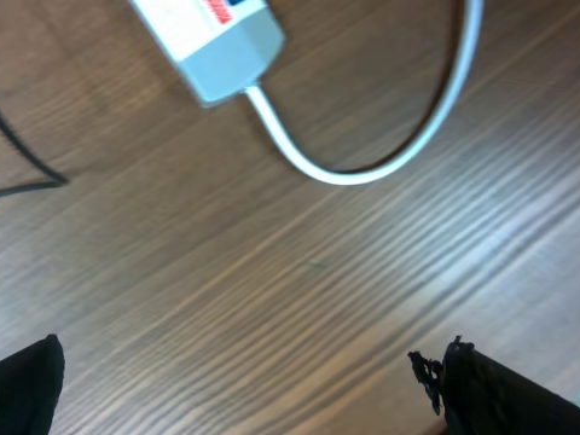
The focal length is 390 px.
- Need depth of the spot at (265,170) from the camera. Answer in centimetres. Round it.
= 27
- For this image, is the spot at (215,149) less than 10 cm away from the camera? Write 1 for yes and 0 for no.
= 0
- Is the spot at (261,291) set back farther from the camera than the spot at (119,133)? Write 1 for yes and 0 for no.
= 1
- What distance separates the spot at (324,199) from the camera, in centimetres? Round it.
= 28
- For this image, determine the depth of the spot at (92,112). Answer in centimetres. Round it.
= 23
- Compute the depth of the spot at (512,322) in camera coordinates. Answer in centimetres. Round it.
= 35
